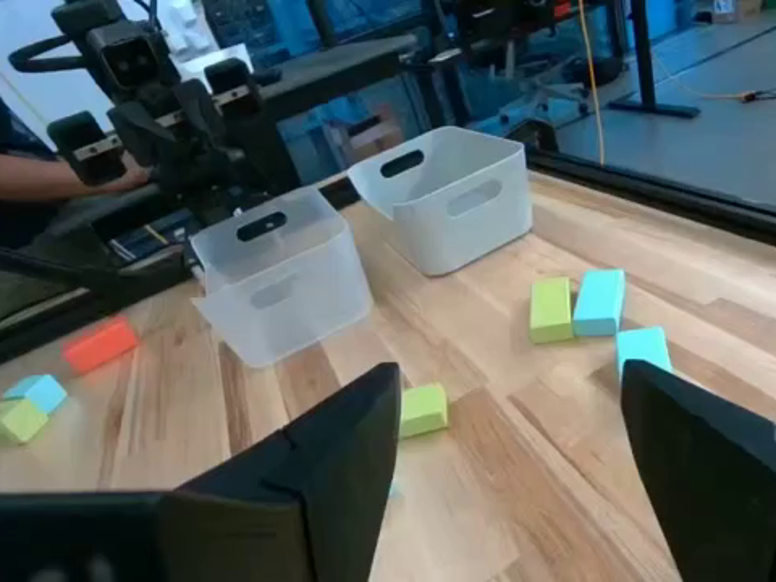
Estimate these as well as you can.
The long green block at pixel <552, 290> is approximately 2.9 centimetres in width.
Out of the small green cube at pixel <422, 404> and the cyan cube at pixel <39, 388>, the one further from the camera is the cyan cube.
